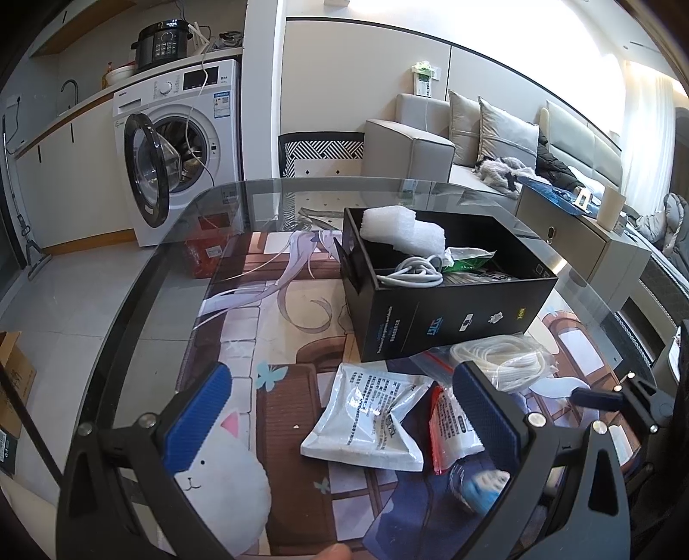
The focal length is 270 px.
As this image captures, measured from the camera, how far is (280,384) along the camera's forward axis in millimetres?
179

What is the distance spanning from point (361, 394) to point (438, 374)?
54 millimetres

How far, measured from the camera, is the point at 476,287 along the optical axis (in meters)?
0.164

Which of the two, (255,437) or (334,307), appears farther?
(334,307)

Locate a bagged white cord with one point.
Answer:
(499,362)

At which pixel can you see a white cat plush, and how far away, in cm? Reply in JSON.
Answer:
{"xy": [224, 478], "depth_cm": 11.9}

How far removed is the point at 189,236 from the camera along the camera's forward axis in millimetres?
343

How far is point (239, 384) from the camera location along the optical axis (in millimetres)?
174

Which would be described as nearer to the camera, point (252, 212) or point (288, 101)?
point (252, 212)

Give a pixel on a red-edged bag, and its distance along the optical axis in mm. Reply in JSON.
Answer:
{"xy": [452, 426], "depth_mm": 136}

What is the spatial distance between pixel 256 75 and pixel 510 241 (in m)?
1.077

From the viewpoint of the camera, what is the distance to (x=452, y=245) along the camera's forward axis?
27.9 centimetres

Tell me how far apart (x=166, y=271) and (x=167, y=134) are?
95.7 cm

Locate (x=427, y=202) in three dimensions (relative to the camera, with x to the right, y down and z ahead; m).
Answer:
(0.182, -0.181, 0.527)

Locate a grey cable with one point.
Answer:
[409,275]

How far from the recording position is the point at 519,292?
6.99 inches

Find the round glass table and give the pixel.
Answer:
(142,301)

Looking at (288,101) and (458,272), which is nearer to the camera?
(458,272)

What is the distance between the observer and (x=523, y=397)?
0.556ft

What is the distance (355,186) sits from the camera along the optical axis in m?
0.551

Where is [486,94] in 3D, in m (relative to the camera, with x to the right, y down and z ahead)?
(0.999, -1.337, 1.270)

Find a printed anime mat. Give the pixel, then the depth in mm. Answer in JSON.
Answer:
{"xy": [280, 327], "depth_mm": 221}

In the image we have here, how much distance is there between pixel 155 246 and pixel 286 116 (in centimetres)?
105.4
